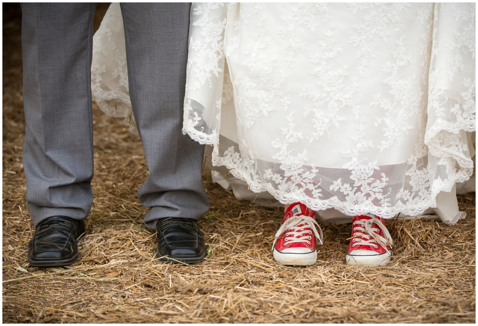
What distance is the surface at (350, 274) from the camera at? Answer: 133.0 cm.
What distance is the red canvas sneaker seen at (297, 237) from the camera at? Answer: 139.6 cm.
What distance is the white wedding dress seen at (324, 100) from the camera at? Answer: 130.4 cm.
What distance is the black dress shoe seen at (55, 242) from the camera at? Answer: 139.3 cm.
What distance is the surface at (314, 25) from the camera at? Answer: 127.8 cm.
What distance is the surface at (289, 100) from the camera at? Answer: 131.2 cm.
